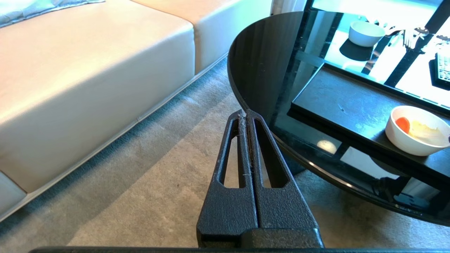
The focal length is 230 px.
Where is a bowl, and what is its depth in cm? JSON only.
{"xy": [366, 33], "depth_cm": 84.9}
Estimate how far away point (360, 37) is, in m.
0.808
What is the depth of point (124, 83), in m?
0.768
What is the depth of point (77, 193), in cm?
84.4
